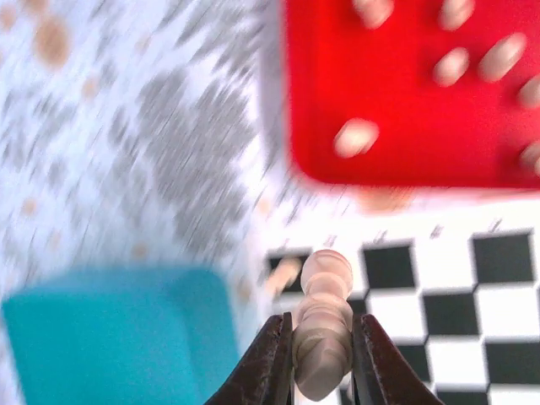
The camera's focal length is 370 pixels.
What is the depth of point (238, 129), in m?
0.275
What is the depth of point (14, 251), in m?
0.369
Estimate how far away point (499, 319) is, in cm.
24.4
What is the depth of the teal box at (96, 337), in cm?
32.4
